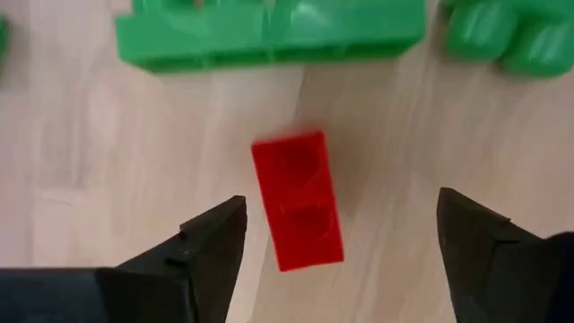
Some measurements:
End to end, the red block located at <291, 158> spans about 64 millimetres.
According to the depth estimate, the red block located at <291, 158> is 133 millimetres from the camera.
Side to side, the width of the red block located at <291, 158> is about 33 millimetres.
